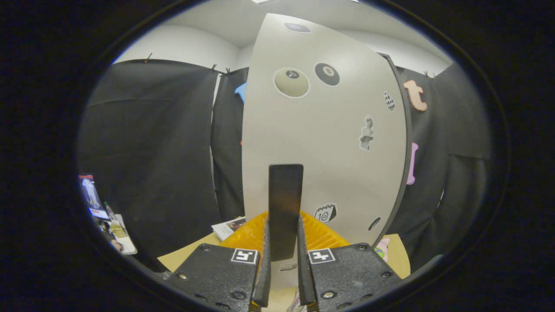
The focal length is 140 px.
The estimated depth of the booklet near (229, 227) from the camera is 24.0 inches.
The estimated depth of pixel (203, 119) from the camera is 36.9 inches.
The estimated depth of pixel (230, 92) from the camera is 37.9 inches.
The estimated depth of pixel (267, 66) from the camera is 5.3 inches.
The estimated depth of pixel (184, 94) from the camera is 30.3 inches.
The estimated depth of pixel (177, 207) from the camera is 30.2 inches.
